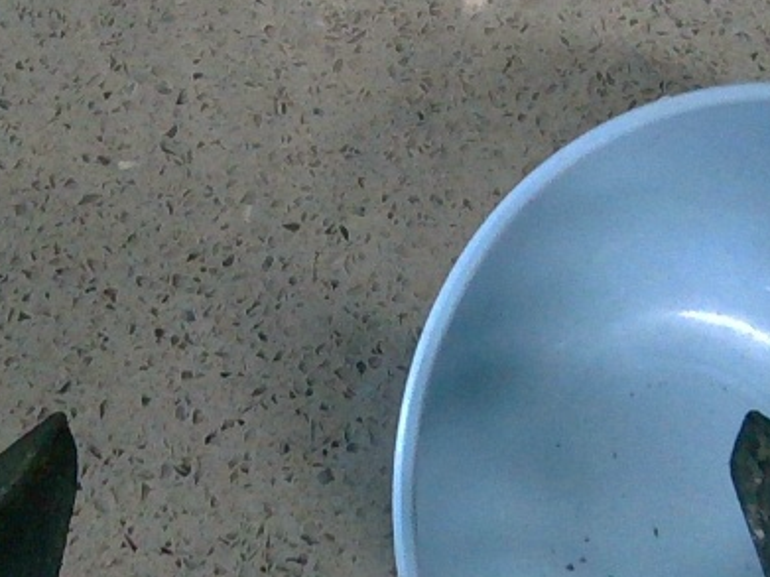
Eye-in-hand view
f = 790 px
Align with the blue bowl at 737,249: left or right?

The blue bowl at 737,249? right.

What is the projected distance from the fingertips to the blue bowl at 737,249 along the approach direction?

Looks like 6.5cm.

